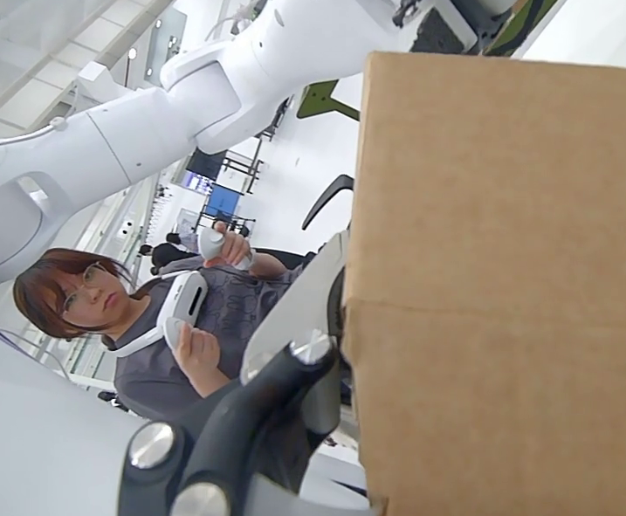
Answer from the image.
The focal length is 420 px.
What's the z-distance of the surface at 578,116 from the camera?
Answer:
From where the picture was taken, the surface at 578,116 is about 8.6cm away.
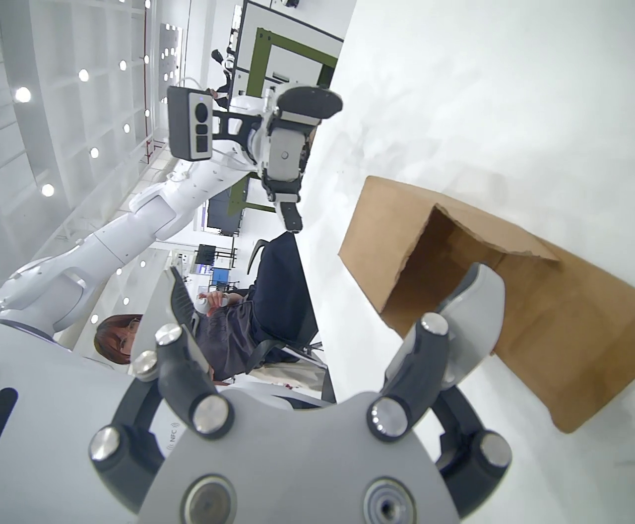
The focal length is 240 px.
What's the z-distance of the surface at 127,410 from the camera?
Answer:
From where the picture was taken, the surface at 127,410 is about 6.5cm away.
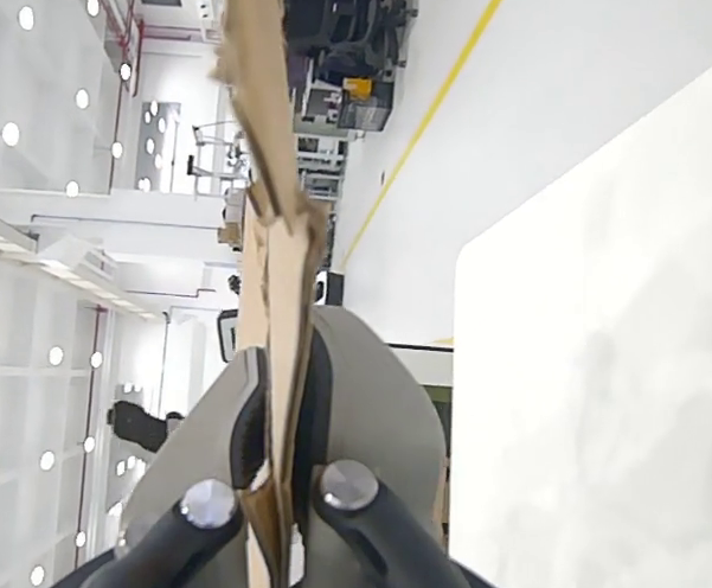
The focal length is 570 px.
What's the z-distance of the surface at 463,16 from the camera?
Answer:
From where the picture was taken, the surface at 463,16 is about 271.0cm away.
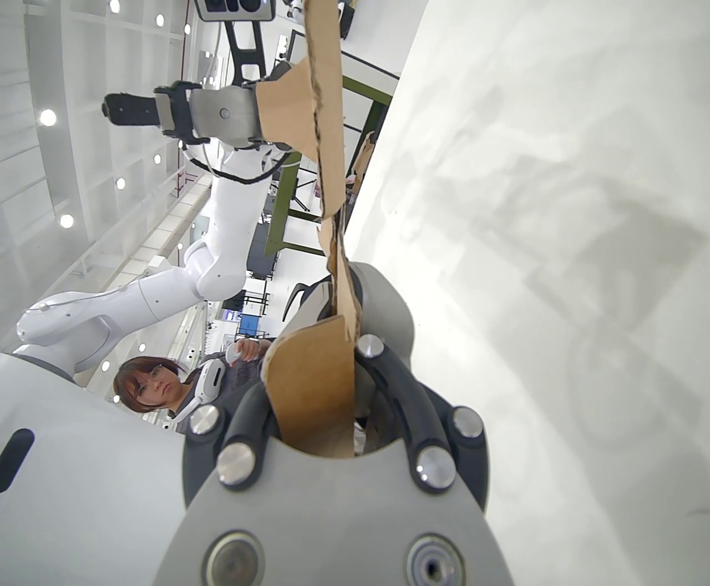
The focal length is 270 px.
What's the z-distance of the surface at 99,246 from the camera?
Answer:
From where the picture was taken, the surface at 99,246 is about 445.2cm away.
